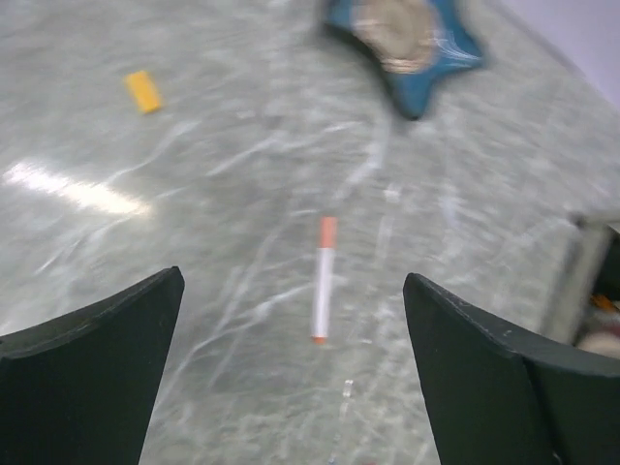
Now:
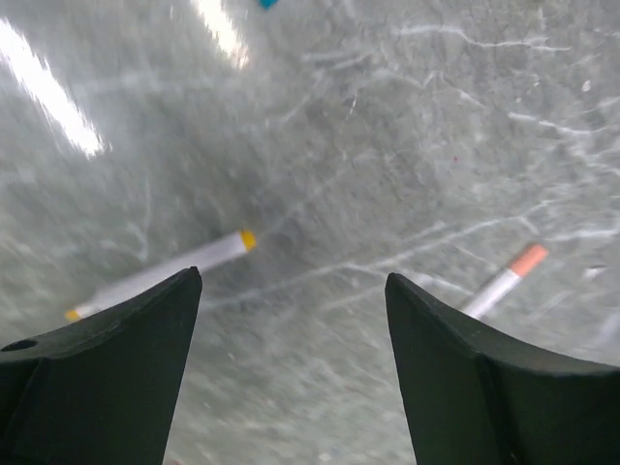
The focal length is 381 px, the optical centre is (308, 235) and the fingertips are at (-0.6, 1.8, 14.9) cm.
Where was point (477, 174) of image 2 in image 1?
[226, 222]
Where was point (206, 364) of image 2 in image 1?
out of view
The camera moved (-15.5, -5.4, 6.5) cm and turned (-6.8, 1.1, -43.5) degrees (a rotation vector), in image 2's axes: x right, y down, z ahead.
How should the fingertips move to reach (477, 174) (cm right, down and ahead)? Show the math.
Same point in image 1: (226, 222)
Lens distortion: small
Corrected for the turn = (226, 222) rotated by (6.8, -1.1, 43.5) degrees = (266, 123)
Shift in x = 266 - 477 = -211 px
Pixels from centre = 266 - 308 = -42 px
Depth = (focal length · move right - pixels from centre · move ahead) / shift = (381 · (-15.5) - (-42) · 6.5) / (-211) = (-5905.5 - (-273)) / (-211) = -5632.5 / (-211) = 26.7 cm
Right of the camera = (x - centre x) · depth / focal length = (477 - 308) · 26.7 / 381 = 11.8 cm
Down from the camera = (y - centre y) · depth / focal length = (174 - 235) · 26.7 / 381 = -4.3 cm
From the fingertips = (right, down, depth) - fingertips = (11.8, -4.3, 26.7) - (-0.6, 1.8, 14.9) = (12.4, -6.1, 11.8) cm
Is that point where the fingertips would close? no
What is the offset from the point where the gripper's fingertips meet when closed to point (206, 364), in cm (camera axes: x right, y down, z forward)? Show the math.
Same point in image 1: out of view, so can't triangulate
Estimated depth ≈ 25.6 cm
Right of the camera = (x - centre x) · depth / focal length = (206 - 308) · 25.6 / 381 = -6.9 cm
Down from the camera = (y - centre y) · depth / focal length = (364 - 235) · 25.6 / 381 = 8.7 cm
From the fingertips = (right, down, depth) - fingertips = (-6.9, 8.7, 25.6) - (-0.6, 1.8, 14.9) = (-6.3, 6.9, 10.7) cm
Is that point where the fingertips would close? no
